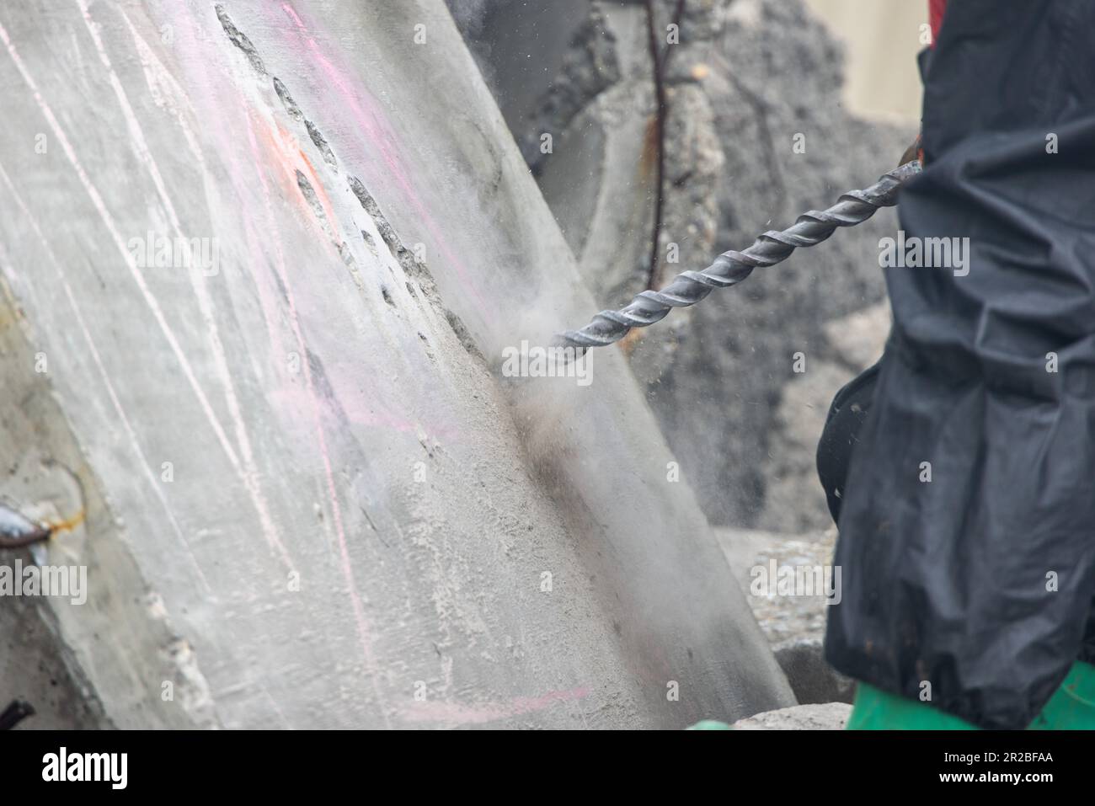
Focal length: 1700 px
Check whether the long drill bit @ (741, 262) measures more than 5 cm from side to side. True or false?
false
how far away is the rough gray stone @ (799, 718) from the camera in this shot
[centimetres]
about 142.4 cm
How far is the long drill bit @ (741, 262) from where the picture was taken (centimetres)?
about 152.7 cm
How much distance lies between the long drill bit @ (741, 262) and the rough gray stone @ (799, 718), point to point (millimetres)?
about 406 mm
